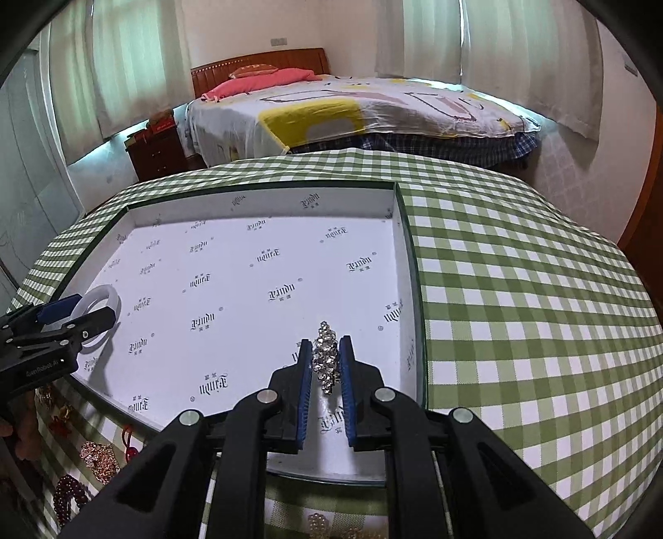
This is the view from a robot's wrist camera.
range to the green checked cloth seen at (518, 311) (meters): 0.145
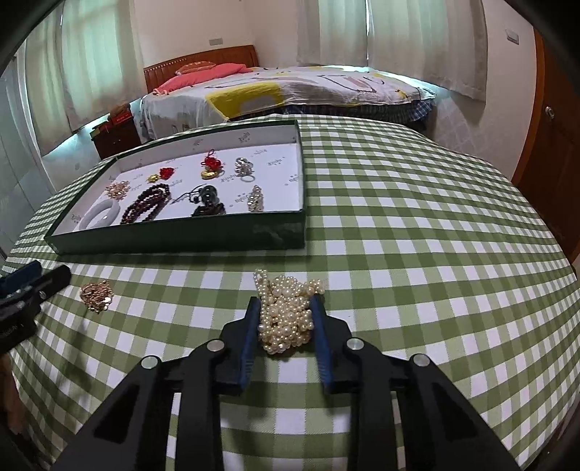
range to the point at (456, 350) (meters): 0.095
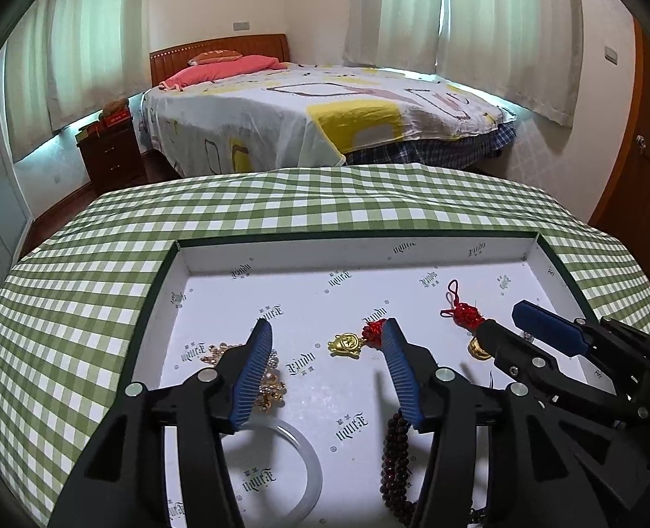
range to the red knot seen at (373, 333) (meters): 0.158
